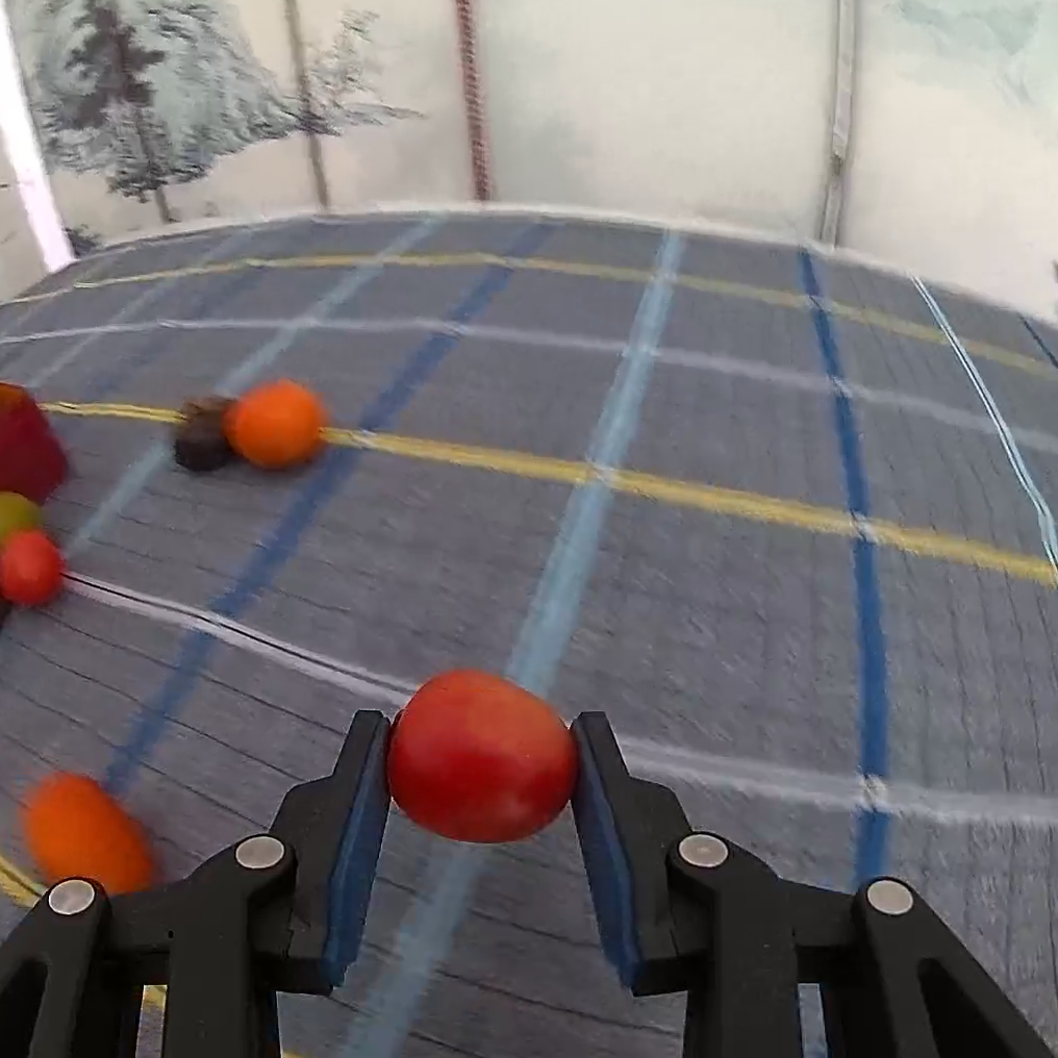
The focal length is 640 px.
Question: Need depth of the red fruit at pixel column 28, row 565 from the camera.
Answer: 20.8 cm

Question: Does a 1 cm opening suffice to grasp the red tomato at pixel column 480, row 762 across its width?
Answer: no

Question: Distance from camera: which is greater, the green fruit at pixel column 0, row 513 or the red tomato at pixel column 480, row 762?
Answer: the green fruit

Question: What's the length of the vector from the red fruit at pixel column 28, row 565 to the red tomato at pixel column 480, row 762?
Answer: 21.2 cm

